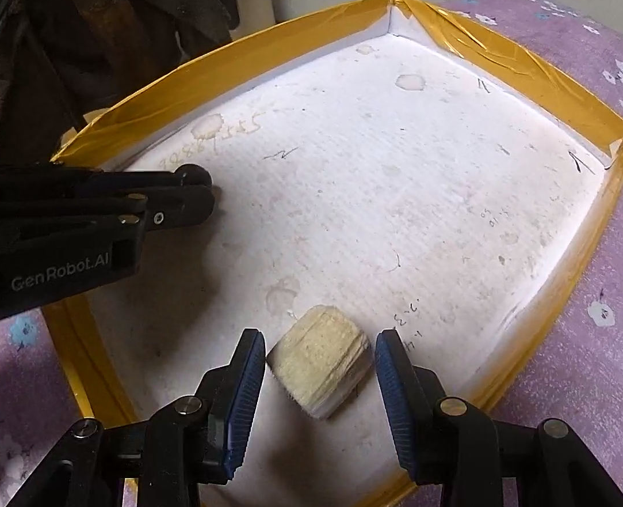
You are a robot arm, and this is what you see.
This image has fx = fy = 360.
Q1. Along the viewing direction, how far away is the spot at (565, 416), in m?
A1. 0.111 m or so.

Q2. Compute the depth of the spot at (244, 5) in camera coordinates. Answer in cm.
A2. Maybe 140.8 cm.

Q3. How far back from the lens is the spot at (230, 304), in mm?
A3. Close to 152 mm.

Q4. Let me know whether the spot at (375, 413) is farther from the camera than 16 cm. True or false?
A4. false

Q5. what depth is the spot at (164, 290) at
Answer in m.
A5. Maybe 0.157 m.

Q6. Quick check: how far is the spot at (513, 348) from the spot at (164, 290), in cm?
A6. Roughly 15.2 cm.

